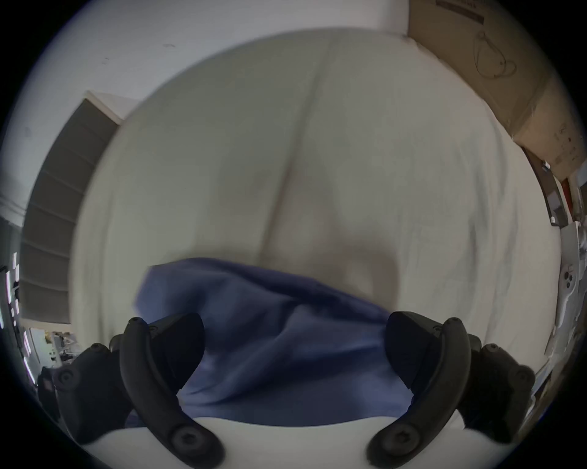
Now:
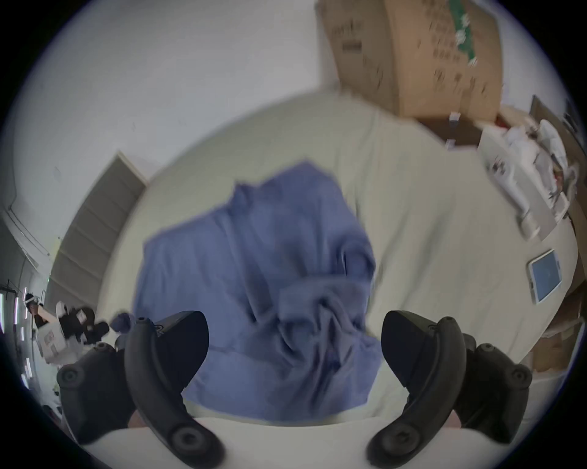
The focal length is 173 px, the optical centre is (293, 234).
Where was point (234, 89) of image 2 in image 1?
out of view
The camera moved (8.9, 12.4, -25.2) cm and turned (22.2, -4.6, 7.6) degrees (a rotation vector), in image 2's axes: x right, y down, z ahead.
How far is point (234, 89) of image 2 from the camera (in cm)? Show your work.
Match in image 1: out of view, so can't triangulate
Estimated depth ≈ 68.4 cm
